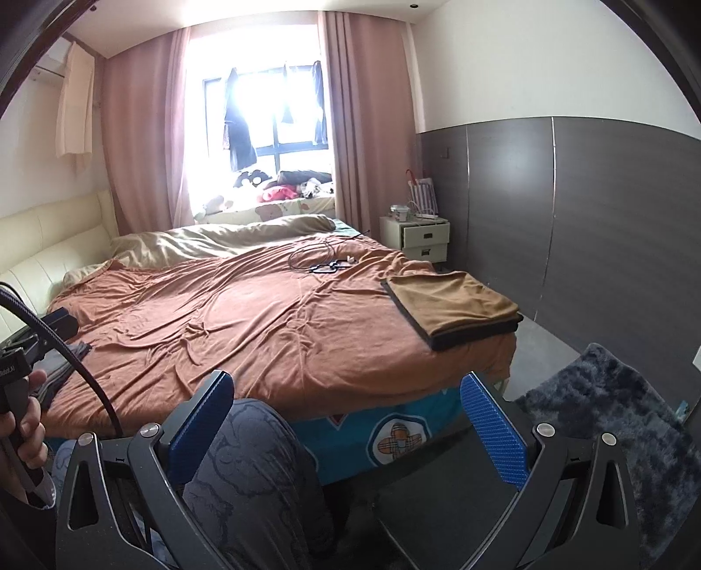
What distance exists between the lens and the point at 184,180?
5.283 ft

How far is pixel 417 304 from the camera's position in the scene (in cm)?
65.2

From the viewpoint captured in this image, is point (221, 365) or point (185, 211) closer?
point (221, 365)

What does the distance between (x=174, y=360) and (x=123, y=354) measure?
18.0cm

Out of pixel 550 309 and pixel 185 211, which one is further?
pixel 185 211

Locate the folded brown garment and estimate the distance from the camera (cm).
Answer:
(455, 302), 63.3 cm

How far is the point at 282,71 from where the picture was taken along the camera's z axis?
1828 millimetres

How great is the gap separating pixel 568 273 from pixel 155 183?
2665mm

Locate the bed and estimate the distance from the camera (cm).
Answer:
(245, 324), 64.9 cm

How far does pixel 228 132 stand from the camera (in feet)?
6.07

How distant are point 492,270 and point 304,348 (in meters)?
1.56

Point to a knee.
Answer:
(250,461)

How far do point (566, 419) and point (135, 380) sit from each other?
4.303ft

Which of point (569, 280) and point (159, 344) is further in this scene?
point (569, 280)

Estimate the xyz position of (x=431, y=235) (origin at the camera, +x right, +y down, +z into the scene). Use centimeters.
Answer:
(61.0, -44.2, 203.8)

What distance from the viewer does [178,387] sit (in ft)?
1.42

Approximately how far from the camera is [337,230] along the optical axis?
159.1cm

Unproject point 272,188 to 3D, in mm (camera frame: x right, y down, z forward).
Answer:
(-614, -829, 2031)

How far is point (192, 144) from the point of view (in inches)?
63.26

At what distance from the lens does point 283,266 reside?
41.10 inches
